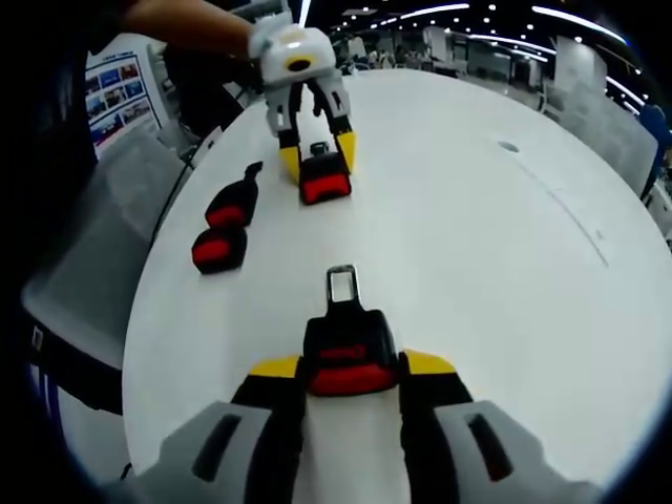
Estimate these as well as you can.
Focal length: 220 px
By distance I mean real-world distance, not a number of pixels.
Measure point (376, 77) to point (479, 181), straight line. Answer in a sentence.
The direct distance between point (376, 77) and point (479, 181) works out to 41.0 in.
Figure out whether point (376, 77) or point (293, 334) is nearer the camera. Answer in a sentence.
Weighing point (293, 334) against point (376, 77) for camera distance, the nearer is point (293, 334).
From where this photo was taken, how far away is point (379, 186)? Answer in a sentence.
From the look of it, point (379, 186) is 9.0 in from the camera.
how far behind point (235, 288), depth-wise, is point (479, 181)? Answer in a sentence.
Taking point (235, 288) as the reference, point (479, 181) is farther away by 1.7 in.
Is point (383, 161) further away from the camera than point (313, 119)?
nope
